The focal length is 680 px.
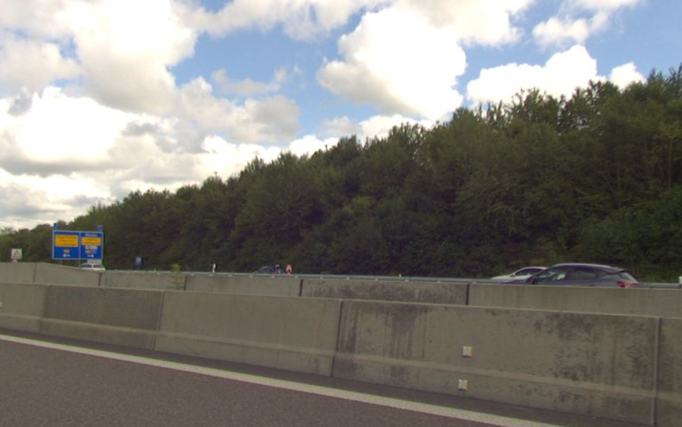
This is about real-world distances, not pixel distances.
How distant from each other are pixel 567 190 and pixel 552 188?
3.59 ft

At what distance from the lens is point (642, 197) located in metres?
53.7

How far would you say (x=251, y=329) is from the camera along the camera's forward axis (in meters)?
8.96

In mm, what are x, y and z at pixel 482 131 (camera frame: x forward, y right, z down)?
(69286, 13976, -7839)

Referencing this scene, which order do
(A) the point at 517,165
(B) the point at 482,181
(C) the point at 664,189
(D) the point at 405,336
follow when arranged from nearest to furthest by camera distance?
(D) the point at 405,336
(C) the point at 664,189
(A) the point at 517,165
(B) the point at 482,181

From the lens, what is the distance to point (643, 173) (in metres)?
55.7

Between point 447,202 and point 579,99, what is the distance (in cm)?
1580

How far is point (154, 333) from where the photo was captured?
10.2 m

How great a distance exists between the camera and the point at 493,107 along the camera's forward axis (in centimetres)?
7646

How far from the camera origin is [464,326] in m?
7.10

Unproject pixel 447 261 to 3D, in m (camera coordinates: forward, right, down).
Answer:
(60.83, 9.34, 4.20)

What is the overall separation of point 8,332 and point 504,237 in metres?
51.3

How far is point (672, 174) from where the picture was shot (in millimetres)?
57458

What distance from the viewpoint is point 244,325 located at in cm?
909

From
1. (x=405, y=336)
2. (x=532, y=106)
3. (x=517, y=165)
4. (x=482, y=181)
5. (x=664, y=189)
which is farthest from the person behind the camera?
(x=532, y=106)

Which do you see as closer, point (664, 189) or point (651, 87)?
point (664, 189)

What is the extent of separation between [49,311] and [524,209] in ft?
157

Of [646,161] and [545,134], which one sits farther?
[545,134]

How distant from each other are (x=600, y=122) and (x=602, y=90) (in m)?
7.79

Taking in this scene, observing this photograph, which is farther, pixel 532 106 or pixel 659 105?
pixel 532 106

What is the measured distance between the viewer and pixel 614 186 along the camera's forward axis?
5812 cm

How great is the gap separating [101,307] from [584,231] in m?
46.8

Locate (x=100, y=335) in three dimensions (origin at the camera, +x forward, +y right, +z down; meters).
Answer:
(11.03, -3.97, 1.95)
